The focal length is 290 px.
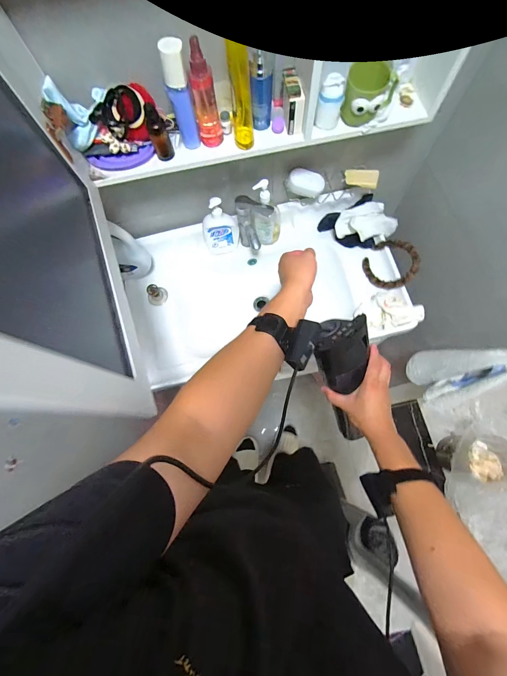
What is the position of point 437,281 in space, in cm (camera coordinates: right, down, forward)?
(61.1, -18.7, 95.0)

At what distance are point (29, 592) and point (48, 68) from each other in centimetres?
73.8

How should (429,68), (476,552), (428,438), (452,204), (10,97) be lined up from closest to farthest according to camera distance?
1. (476,552)
2. (10,97)
3. (429,68)
4. (452,204)
5. (428,438)

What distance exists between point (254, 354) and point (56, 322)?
0.541 meters

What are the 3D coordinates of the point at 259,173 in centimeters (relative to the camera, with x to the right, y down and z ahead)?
(1.6, -46.2, 80.2)

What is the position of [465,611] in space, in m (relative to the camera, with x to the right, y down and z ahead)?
(0.225, 0.291, 0.305)

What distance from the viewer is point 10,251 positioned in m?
0.514

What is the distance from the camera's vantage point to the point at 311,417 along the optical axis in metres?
1.446

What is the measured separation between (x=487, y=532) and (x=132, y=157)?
195.2 cm

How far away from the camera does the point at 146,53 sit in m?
0.566

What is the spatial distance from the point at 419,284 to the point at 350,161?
1.622 ft

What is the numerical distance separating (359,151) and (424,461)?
4.477 ft

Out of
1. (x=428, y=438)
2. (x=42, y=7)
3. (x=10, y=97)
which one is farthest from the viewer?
(x=428, y=438)

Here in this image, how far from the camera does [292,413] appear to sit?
1450mm

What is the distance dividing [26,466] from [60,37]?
738 millimetres

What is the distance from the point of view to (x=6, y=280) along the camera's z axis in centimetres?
51.9

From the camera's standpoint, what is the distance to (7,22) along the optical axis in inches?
16.96

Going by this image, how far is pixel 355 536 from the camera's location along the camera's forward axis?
0.781 meters

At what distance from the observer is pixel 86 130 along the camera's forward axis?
53.9 cm

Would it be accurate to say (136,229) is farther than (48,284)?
Yes

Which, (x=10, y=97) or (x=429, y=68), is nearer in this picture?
(x=10, y=97)

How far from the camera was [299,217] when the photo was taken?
3.054 feet

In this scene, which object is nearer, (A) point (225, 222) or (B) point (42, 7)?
(B) point (42, 7)
